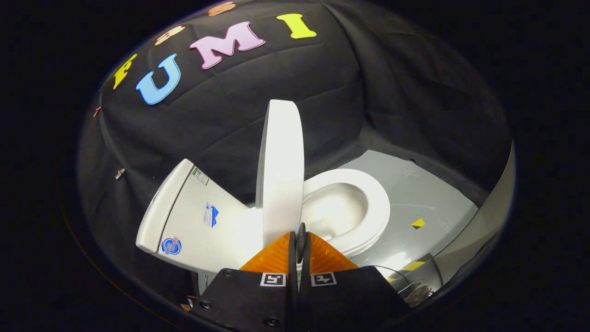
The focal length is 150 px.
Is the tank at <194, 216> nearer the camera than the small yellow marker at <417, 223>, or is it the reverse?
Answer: the tank
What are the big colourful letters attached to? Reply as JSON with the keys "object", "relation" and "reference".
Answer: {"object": "colourful letters", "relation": "on", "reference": "black cloth backdrop"}
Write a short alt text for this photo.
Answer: A fisheye view from a gripper with orange fingers facing a white toilet in front of a black cloth backdrop.
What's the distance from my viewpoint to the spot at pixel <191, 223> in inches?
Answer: 11.2 inches
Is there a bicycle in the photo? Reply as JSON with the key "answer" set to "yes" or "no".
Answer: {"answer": "no"}
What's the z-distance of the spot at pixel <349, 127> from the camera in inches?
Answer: 42.0 inches
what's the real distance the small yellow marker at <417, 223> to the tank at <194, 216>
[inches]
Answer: 36.3 inches
